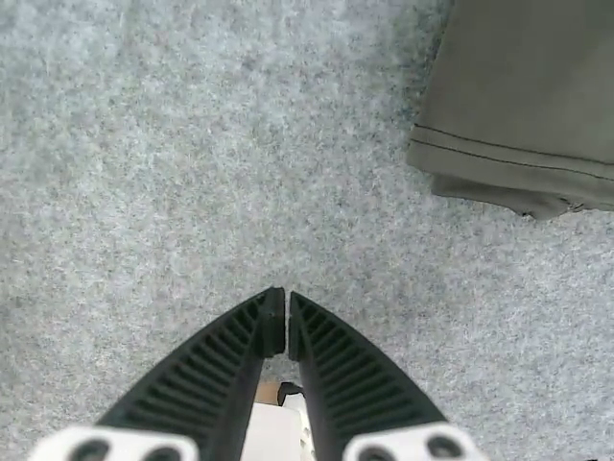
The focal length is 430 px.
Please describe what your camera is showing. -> Two dark ribbed gripper fingers reach over a speckled grey surface, with a folded olive-grey cloth at the upper right and a partly hidden white object near the bottom between the fingers.
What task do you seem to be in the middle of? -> I seem to be handling or folding fabric items on a flat surface.
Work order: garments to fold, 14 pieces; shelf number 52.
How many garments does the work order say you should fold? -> The work order says to fold 14 pieces.
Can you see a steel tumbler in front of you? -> No, there isn't one.
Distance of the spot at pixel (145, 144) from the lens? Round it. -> roughly 22 cm
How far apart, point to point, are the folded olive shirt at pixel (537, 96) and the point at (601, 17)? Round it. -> roughly 4 cm
